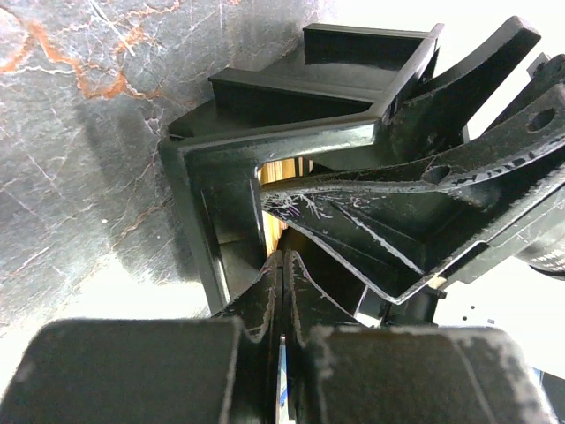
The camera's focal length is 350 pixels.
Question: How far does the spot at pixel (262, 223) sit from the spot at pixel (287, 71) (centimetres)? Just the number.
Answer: 8.7

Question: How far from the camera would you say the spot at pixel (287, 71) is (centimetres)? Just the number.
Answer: 17.1

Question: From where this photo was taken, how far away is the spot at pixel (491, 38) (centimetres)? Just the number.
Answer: 15.5

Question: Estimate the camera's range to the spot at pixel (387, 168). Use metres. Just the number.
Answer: 0.135

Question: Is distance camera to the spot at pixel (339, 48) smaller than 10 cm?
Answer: nope

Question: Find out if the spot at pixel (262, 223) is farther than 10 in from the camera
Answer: nope

